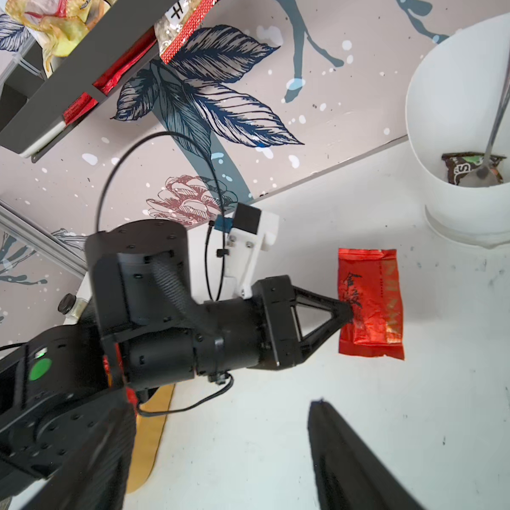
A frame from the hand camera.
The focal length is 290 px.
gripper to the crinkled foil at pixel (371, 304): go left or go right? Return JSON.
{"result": "right"}
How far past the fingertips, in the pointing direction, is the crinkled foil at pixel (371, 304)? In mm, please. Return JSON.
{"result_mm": 160}
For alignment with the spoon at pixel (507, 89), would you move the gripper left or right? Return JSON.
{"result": "right"}
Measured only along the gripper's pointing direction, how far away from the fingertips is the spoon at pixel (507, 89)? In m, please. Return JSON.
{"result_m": 0.248}
